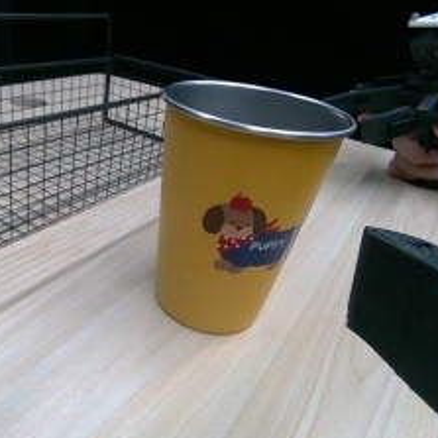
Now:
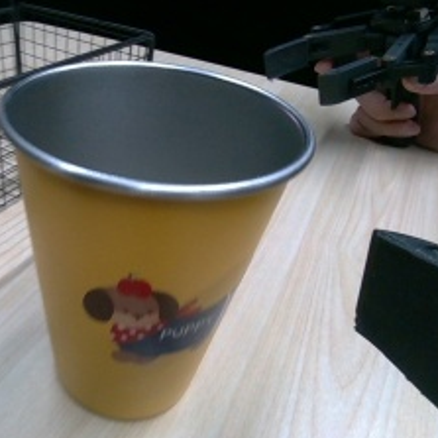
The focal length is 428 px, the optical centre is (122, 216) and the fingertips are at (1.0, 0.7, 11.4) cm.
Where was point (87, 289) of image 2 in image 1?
[208, 207]
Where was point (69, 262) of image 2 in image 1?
[199, 186]
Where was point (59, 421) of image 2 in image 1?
[160, 329]
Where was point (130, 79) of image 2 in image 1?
[231, 94]
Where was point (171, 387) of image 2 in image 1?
[247, 308]
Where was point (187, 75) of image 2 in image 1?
[269, 94]
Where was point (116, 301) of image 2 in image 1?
[227, 214]
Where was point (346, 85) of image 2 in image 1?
[385, 128]
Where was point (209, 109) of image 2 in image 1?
[281, 116]
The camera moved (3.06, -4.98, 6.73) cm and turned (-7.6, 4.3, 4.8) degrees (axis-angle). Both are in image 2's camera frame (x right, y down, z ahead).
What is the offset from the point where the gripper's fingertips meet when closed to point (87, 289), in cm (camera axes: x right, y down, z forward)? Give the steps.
In image 1: (208, 207)
Lens distortion: small
With the camera's turn undone = (208, 207) rotated by (7.6, -4.3, -4.8) degrees = (172, 144)
Shift in y = 144 − 289 = -145 px
Pixels from centre = 144 − 216 = -72 px
Depth = (focal length × move down − pixels from centre × move ahead) / shift = (428 × (-4.98) − (-72) × 6.73) / (-145) = (-2131.44 − (-484.56)) / (-145) = -1646.88 / (-145) = 11.4 cm
Right of the camera = (x − centre x) × depth / focal length = (87 − 122) × 11.4 / 428 = -0.9 cm
Down from the camera = (y − centre y) × depth / focal length = (289 − 216) × 11.4 / 428 = 1.9 cm
Offset = (right, down, depth) − fingertips = (-0.9, 1.9, 11.4) − (1.0, 0.7, 11.4) = (-1.9, 1.2, 0.0) cm
If I closed now, would that point be between the fingertips? maybe
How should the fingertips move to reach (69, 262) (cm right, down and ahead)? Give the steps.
In image 1: (199, 186)
Lens distortion: small
With the camera's turn undone = (199, 186) rotated by (7.6, -4.3, -4.8) degrees = (162, 124)
Shift in y = 124 − 262 = -138 px
Pixels from centre = 124 − 216 = -92 px
Depth = (focal length × move down − pixels from centre × move ahead) / shift = (428 × (-4.98) − (-92) × 6.73) / (-138) = (-2131.44 − (-619.16)) / (-138) = -1512.28 / (-138) = 11.0 cm
Right of the camera = (x − centre x) × depth / focal length = (69 − 122) × 11.0 / 428 = -1.4 cm
Down from the camera = (y − centre y) × depth / focal length = (262 − 216) × 11.0 / 428 = 1.2 cm
Offset = (right, down, depth) − fingertips = (-1.4, 1.2, 11.0) − (1.0, 0.7, 11.4) = (-2.4, 0.5, -0.4) cm
If I closed now, would that point be between the fingertips? maybe
